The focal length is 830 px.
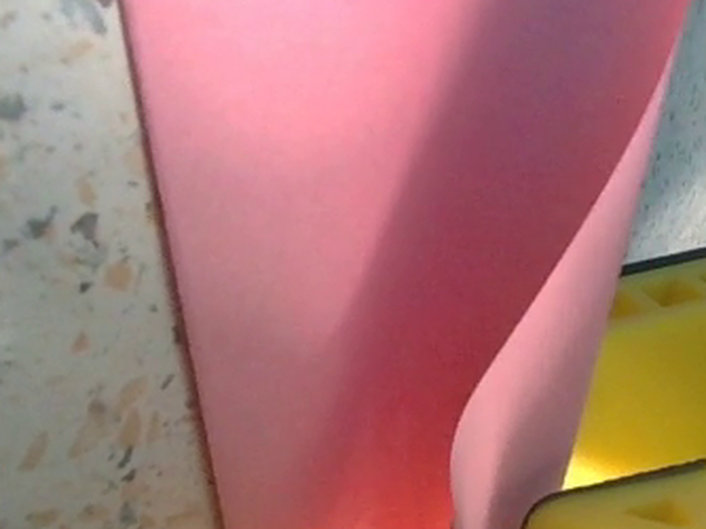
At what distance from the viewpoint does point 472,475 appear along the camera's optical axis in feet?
0.297

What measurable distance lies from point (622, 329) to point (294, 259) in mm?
62

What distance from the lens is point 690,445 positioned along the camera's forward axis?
13.2cm

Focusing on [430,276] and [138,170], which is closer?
[138,170]

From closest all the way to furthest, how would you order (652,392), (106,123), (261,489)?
(106,123)
(261,489)
(652,392)

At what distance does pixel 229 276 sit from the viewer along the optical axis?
0.077 metres

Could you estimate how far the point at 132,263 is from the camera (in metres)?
0.069

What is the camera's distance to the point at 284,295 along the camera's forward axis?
84 mm

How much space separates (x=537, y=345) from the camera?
9.9 cm

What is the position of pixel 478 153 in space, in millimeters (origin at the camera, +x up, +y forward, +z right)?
(14, 107, 16)

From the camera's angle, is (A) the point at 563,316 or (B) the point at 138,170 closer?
(B) the point at 138,170

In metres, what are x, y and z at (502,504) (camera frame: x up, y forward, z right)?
(-0.029, 0.097, 0.018)

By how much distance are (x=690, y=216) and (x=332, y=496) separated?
0.587 feet

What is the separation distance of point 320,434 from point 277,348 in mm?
15

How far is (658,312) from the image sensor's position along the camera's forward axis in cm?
12.6

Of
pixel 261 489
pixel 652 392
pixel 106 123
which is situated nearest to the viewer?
pixel 106 123

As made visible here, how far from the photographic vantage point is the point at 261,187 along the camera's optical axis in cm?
7.8

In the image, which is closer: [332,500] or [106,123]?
[106,123]

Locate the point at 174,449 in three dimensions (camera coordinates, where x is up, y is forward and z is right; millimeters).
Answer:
(-17, 77, -16)

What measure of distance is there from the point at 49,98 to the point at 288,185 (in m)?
0.026

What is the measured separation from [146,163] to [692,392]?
0.098 metres

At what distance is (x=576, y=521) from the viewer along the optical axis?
8.6cm
